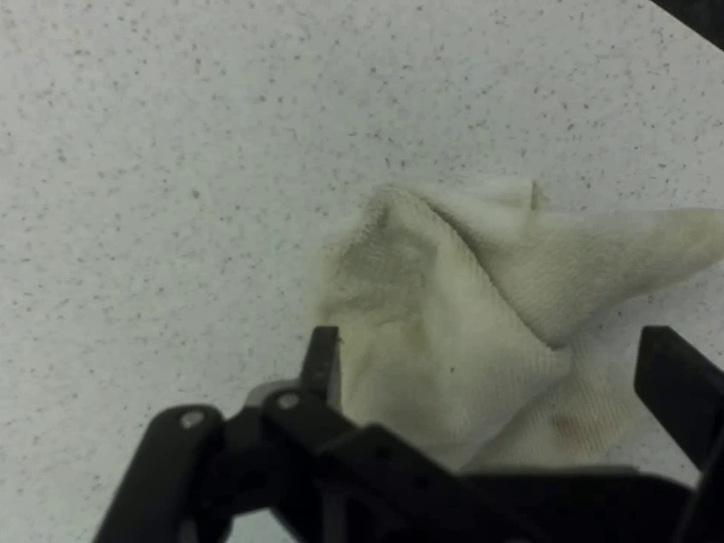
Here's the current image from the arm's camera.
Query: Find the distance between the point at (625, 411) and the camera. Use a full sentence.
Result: In camera coordinates, the point at (625, 411) has a depth of 0.243 m.
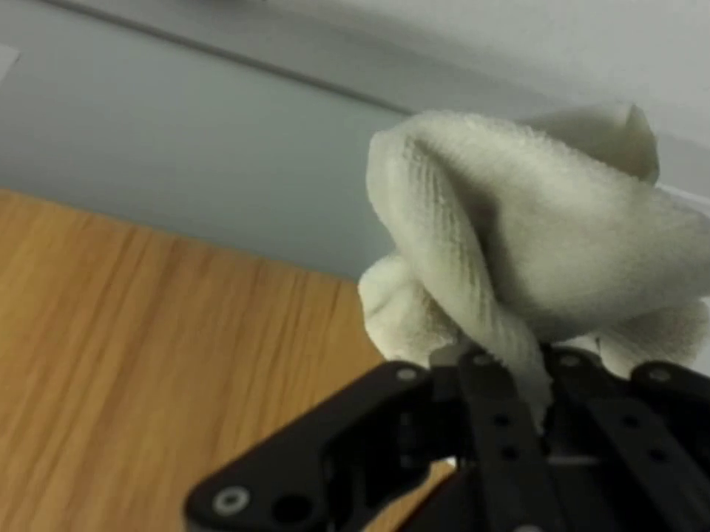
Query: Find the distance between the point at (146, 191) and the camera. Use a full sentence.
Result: In camera coordinates, the point at (146, 191) has a depth of 0.636 m.
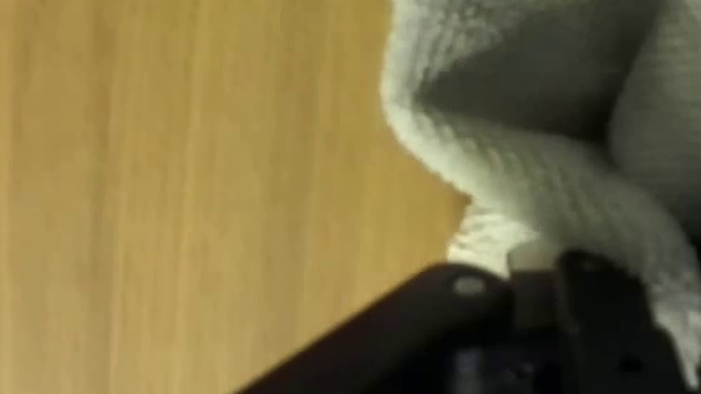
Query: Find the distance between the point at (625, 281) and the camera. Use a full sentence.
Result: In camera coordinates, the point at (625, 281) has a depth of 0.122 m.
